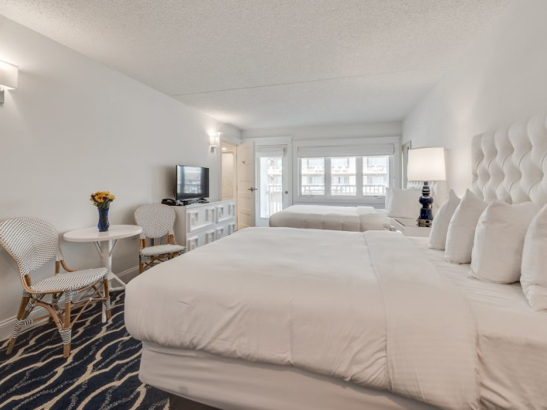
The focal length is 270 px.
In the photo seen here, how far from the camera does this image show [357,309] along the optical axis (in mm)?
1093

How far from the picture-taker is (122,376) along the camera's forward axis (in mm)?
1666

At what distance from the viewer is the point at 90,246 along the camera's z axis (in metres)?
2.86

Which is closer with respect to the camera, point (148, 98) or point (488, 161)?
point (488, 161)

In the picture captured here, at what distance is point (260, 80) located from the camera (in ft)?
11.3

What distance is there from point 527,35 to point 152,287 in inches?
107

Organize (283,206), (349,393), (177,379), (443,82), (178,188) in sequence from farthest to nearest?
1. (283,206)
2. (178,188)
3. (443,82)
4. (177,379)
5. (349,393)

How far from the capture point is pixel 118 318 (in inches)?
95.1

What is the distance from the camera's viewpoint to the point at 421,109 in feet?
13.6

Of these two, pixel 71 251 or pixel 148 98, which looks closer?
pixel 71 251

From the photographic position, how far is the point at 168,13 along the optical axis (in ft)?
6.89

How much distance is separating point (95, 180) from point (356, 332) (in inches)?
119

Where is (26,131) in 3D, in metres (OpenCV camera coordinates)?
(-2.10, -0.63, 2.31)

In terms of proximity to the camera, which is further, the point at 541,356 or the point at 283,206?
the point at 283,206

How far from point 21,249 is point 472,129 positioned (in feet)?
12.7

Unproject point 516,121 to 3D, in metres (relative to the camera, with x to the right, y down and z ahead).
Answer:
(1.59, -0.54, 1.74)

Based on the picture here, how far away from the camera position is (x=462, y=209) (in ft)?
5.69

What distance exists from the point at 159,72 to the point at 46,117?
1279mm

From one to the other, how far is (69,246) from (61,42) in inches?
76.1

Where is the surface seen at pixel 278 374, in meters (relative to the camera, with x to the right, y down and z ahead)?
(0.02, 0.76, 1.20)

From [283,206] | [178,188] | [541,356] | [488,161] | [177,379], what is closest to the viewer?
[541,356]

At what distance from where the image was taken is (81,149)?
2775 millimetres

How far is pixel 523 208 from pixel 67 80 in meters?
3.75
